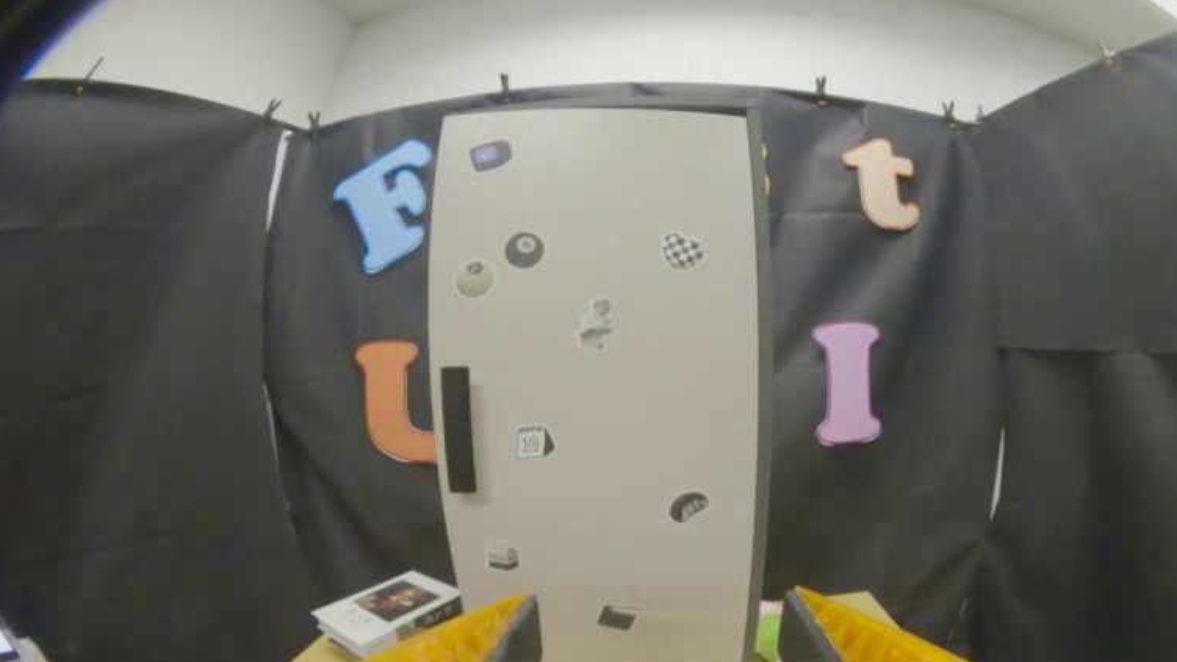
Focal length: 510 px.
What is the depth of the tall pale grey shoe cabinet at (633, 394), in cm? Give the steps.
Actual size ~ 34.4 cm
Edges: (432, 394), (761, 394)
Size in pixels = 761 - 432 = 329 px
Distance = focal length * actual size / size in pixels = 510 * 34.4 / 329 = 53.3 cm
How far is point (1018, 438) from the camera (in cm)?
98.6
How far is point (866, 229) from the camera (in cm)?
106.0
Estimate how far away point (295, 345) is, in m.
0.939
